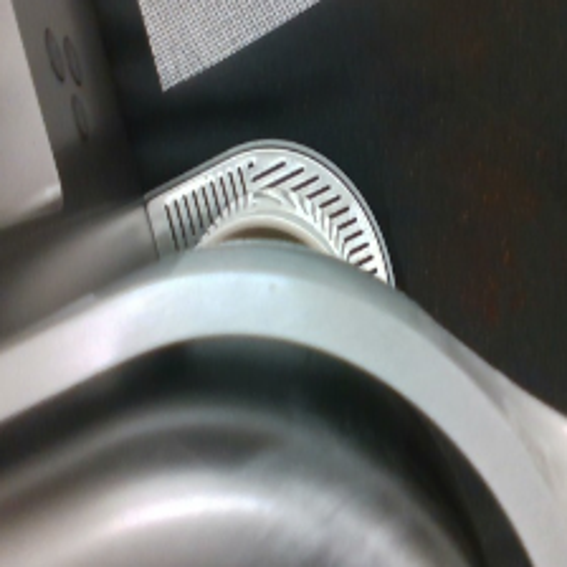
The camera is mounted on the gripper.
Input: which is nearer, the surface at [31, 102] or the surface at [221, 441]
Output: surface at [221, 441]
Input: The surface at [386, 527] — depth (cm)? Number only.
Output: 8.3
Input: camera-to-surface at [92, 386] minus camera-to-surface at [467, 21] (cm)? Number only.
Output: -27.8
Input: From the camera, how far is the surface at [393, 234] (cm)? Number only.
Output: 38.6
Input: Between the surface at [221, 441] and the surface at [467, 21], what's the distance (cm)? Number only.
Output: 33.1
